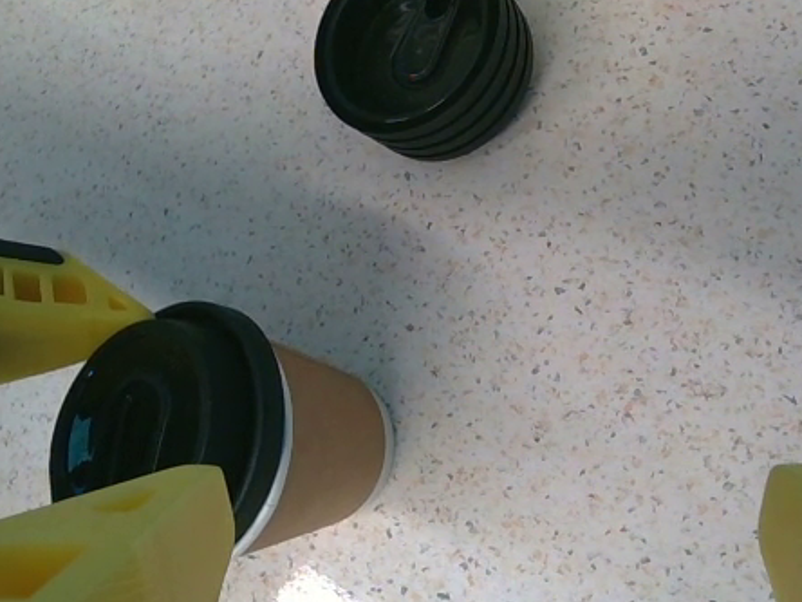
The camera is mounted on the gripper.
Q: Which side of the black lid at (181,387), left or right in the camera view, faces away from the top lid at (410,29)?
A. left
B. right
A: A
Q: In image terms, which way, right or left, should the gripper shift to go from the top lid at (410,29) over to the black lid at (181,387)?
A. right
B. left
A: B
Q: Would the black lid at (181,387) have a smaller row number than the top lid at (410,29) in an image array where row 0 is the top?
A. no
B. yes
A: A
